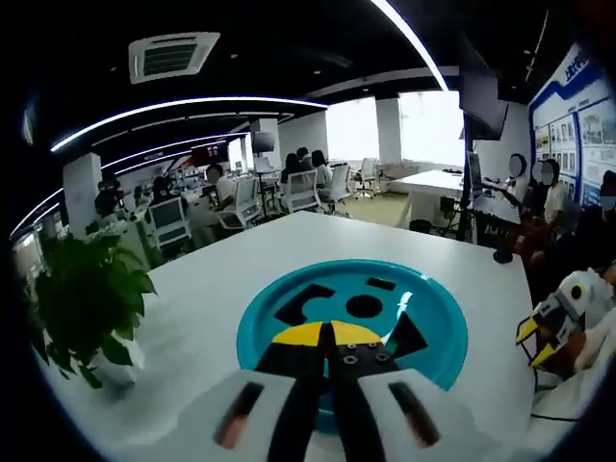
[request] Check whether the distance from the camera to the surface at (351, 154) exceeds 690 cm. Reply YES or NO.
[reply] NO
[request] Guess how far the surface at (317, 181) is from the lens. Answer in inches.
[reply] About 111.6 in.
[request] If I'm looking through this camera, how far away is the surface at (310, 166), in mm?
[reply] The surface at (310, 166) sits about 2817 mm away.
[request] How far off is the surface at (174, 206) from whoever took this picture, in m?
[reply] It's roughly 1.920 m from the lens.
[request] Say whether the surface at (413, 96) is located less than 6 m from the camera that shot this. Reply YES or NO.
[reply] YES
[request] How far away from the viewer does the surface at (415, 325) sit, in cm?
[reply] I'd estimate 14.6 cm.
